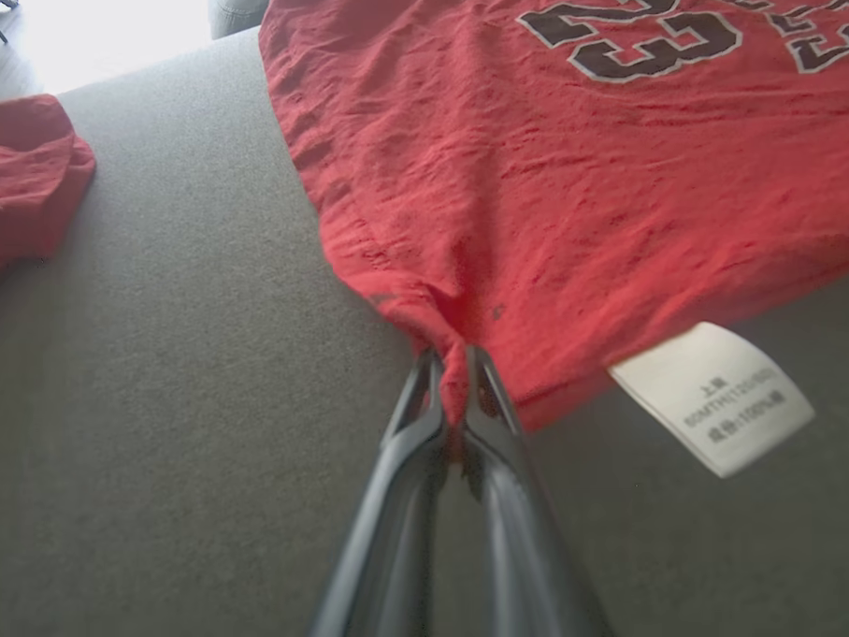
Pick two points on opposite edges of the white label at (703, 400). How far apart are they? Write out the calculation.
Physical size ~ 2.6 cm
Endpoints: (671, 433), (757, 347)
Apparent size = sqrt((757 - 671)**2 + (433 - 347)**2) = 122 px
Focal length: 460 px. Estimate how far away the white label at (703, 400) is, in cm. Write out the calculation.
Depth = focal length * physical size / apparent size = 460 * 2.6 / 122 = 9.8 cm
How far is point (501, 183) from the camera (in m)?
0.165
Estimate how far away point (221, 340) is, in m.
0.159
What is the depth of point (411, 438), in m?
0.077
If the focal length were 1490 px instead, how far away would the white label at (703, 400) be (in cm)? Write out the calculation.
Depth = focal length * physical size / apparent size = 1490 * 2.6 / 122 = 31.8 cm
